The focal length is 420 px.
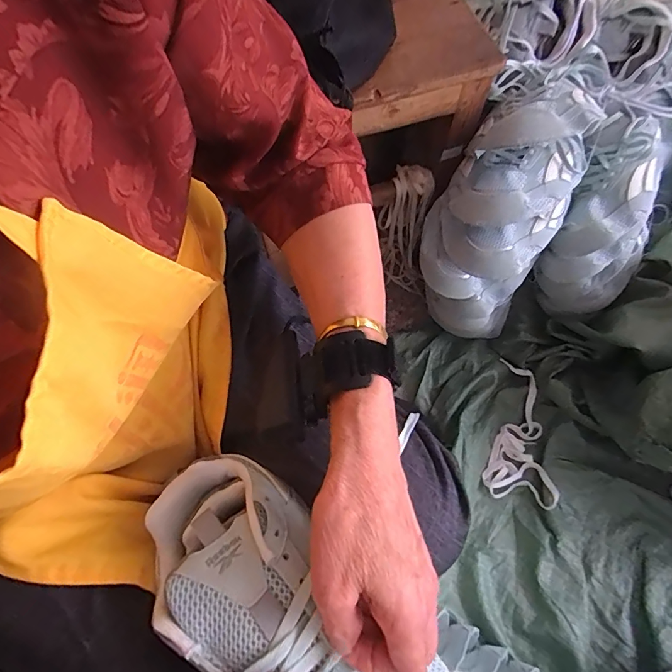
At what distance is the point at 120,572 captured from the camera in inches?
11.46

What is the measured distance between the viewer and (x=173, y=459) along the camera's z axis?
0.346 meters

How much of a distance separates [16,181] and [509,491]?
2.489ft

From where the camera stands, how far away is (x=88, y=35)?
17.5 cm

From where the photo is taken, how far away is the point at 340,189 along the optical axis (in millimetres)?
273

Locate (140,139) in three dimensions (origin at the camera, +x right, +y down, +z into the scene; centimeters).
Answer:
(-10.0, -10.0, 21.6)

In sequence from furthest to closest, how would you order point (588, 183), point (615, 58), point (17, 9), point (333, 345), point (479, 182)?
1. point (615, 58)
2. point (588, 183)
3. point (479, 182)
4. point (333, 345)
5. point (17, 9)

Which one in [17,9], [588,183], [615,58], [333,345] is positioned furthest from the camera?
[615,58]

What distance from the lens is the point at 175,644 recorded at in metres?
0.247

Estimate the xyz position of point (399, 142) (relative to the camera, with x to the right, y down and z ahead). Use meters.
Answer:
(0.131, -0.399, 0.874)

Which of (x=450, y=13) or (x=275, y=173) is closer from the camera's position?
(x=275, y=173)

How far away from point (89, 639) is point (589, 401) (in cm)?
71.6

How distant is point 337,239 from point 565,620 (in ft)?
2.274

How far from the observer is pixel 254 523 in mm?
272

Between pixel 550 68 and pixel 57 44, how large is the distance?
65.5 centimetres

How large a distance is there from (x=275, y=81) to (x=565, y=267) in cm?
53.6

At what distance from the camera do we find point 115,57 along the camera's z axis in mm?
182

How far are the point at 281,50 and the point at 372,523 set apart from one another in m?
0.275

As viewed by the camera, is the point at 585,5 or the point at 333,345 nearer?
the point at 333,345

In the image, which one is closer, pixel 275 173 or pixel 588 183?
pixel 275 173

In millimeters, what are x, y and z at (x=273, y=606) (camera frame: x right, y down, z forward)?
(-38, 163, 255)

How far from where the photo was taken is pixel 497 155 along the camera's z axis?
0.568 metres

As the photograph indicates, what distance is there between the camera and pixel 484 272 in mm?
571
